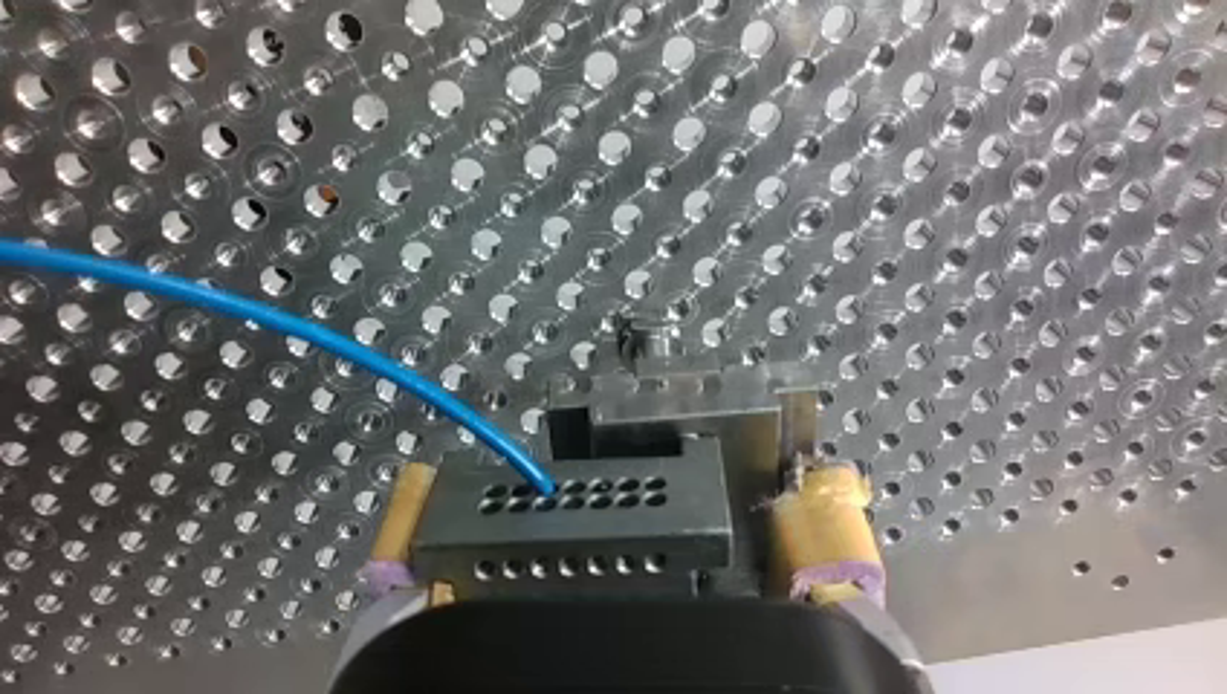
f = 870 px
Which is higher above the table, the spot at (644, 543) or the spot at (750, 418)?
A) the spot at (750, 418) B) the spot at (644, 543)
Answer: B
